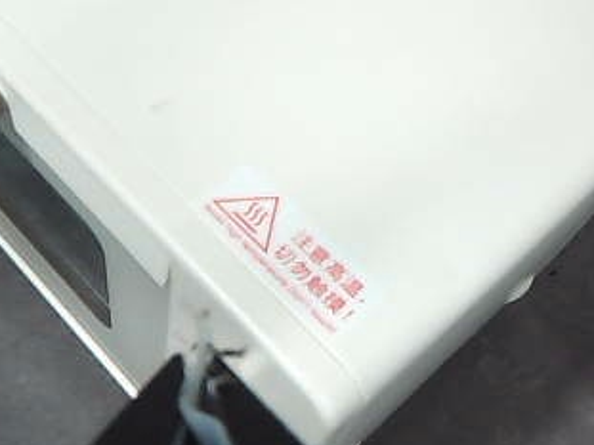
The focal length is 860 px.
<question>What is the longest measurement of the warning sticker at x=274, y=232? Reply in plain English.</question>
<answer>I'd guess 2.0 inches.</answer>
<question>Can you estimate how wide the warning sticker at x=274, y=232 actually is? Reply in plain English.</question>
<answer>Looks like 0.8 inches.</answer>
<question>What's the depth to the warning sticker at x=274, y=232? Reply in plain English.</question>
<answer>It's 9.2 inches away.</answer>
